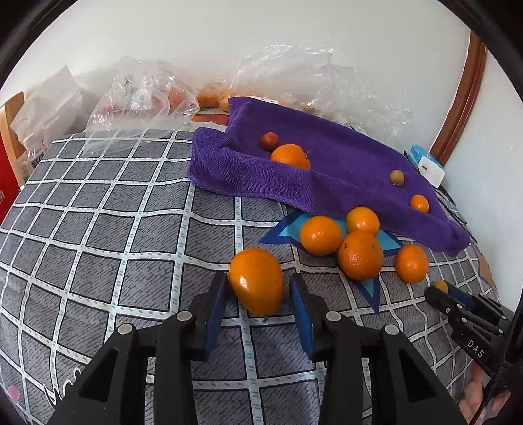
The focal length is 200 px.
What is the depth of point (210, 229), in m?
0.149
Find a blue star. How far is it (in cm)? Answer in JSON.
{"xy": [288, 229], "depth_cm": 16.4}
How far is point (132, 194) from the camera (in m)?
0.155
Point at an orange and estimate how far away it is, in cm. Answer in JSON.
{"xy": [257, 280], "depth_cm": 10.3}
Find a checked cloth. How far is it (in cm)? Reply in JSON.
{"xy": [98, 229], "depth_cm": 12.3}
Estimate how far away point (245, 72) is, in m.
0.310
